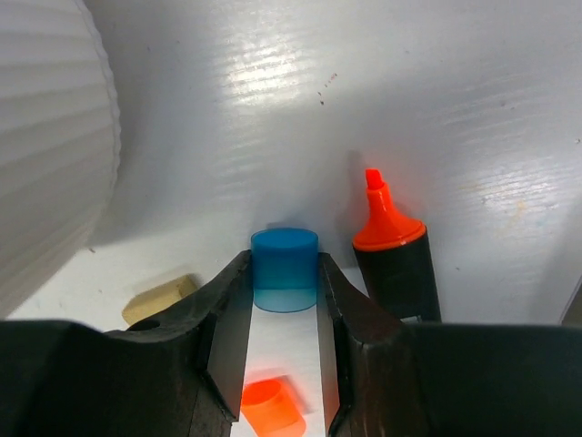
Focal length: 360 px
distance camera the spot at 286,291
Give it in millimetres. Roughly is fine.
around 142 millimeters
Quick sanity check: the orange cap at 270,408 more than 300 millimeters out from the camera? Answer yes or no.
no
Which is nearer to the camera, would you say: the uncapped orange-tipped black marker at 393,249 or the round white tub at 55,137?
the round white tub
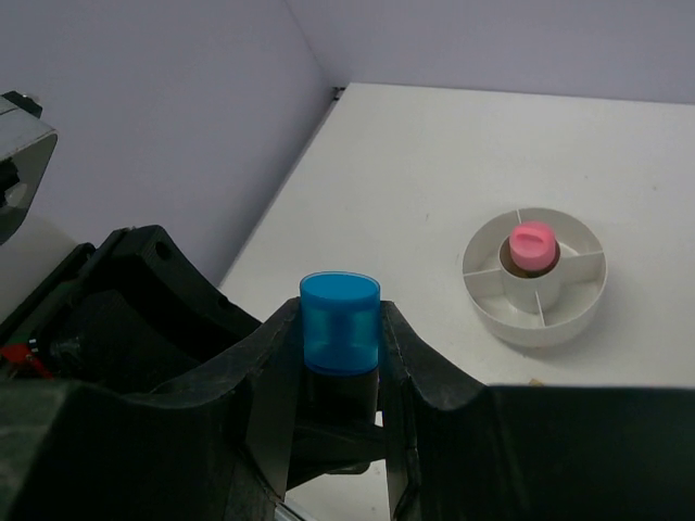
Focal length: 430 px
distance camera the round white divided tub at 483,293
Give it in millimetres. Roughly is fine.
around 519 millimeters
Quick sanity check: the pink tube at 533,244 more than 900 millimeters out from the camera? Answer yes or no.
no
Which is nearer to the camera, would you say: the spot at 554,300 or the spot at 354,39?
the spot at 554,300
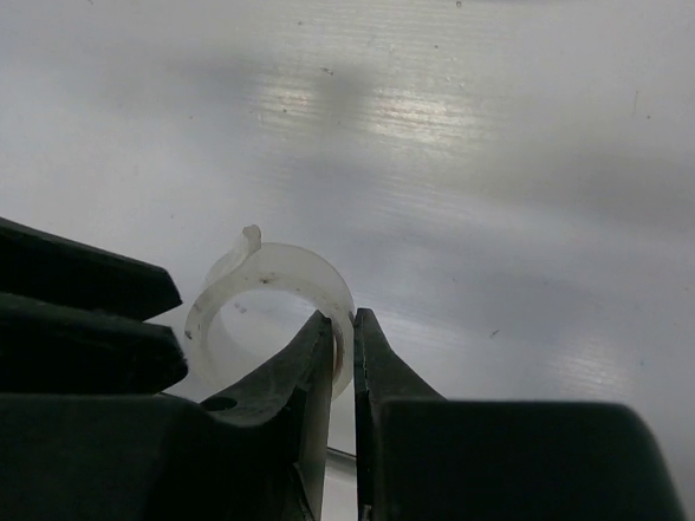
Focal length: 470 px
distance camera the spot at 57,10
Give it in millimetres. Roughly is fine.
around 307 millimeters
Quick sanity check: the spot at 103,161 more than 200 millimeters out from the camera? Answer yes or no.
yes
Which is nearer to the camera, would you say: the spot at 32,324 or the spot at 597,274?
the spot at 32,324
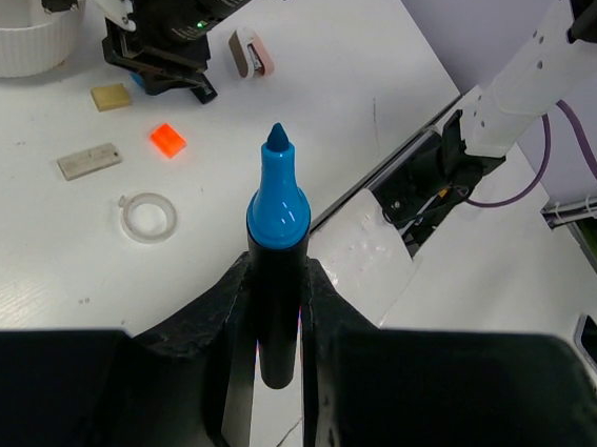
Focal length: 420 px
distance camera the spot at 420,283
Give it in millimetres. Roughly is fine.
around 610 millimeters
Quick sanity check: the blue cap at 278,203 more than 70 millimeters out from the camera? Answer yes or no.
yes
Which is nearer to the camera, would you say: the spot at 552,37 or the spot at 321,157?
the spot at 552,37
